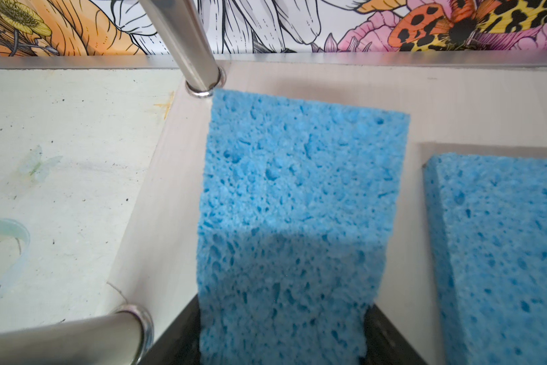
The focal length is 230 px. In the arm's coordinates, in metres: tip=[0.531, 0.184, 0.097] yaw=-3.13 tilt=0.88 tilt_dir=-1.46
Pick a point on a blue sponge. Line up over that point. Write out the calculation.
Blue sponge: pixel (519, 213)
Where the gripper would land: (282, 300)
Gap right in the picture ≈ 0.112 m
Gap up in the picture ≈ 0.036 m
Picture right, in the arm's axes = (cos(yaw), sin(yaw)) = (cos(-3.13), sin(-3.13)) = (-1.000, -0.012)
Picture up, in the arm's axes = (-sin(yaw), cos(yaw)) = (0.012, -1.000)
Move = gap right * picture right + gap up * picture up = 0.112 * (-1.000, -0.012) + 0.036 * (0.012, -1.000) = (-0.112, -0.037) m
New position = tip + move = (0.531, 0.184) + (-0.112, -0.037) = (0.419, 0.147) m
Distance to move = sqrt((-0.112)^2 + (-0.037)^2) = 0.118 m
Lined up before the move (within 0.02 m)? 0.118 >= 0.02, so no
